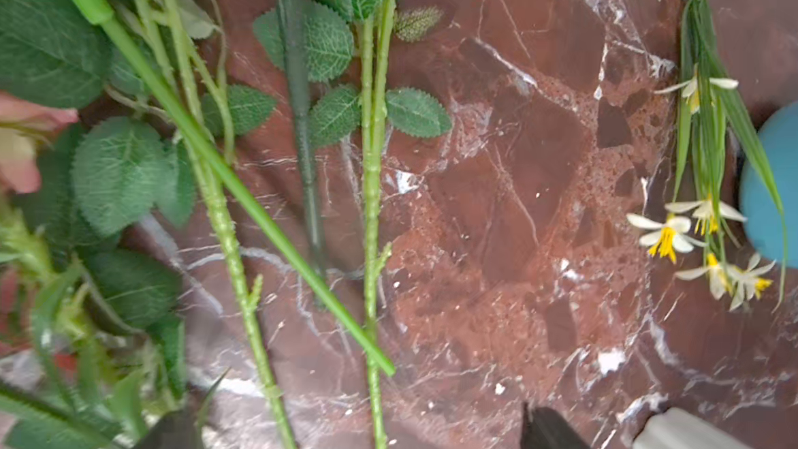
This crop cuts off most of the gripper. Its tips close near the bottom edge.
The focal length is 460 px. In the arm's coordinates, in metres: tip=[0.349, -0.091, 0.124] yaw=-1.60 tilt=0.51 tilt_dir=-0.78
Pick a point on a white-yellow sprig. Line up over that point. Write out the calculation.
White-yellow sprig: at (704, 193)
Going straight down, the gripper lands at: (267, 270)
Offset right in the image ≈ 0.231 m
Offset up in the image ≈ 0.023 m
Image right, in the arm's axes = (cos(yaw), sin(yaw)) = (cos(-1.60), sin(-1.60)) = (-0.029, -1.000)
Image up, in the arm's axes = (-sin(yaw), cos(yaw)) = (1.000, -0.029)
Move = offset right · image right + offset up · image up = 0.231 · (-0.029, -1.000) + 0.023 · (1.000, -0.029) = (0.016, -0.232) m
New position = tip + move = (0.349, -0.091) + (0.016, -0.232) = (0.365, -0.323) m
Distance to move = √(0.016² + (-0.232)²) = 0.233 m
Already lined up (within 0.02 m)? 0.233 ≥ 0.02, so no
